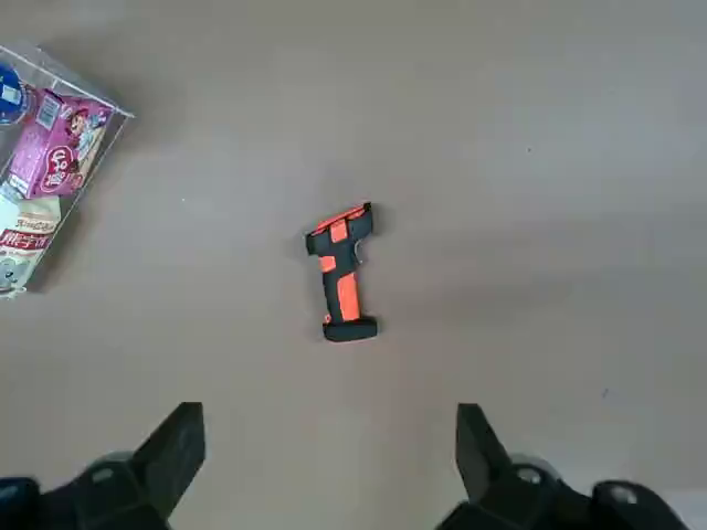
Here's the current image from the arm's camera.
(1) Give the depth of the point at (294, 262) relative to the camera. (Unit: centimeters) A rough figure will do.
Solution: That's 64 centimeters.
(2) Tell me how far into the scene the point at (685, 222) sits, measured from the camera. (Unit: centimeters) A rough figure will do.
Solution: 63 centimeters or so.
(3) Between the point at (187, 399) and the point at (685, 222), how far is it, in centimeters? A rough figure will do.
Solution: About 80 centimeters apart.
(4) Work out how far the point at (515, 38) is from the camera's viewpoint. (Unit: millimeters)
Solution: Somewhere near 599 millimeters.
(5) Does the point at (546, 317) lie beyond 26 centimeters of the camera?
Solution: yes
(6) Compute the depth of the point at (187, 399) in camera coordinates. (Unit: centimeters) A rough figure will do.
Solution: About 67 centimeters.
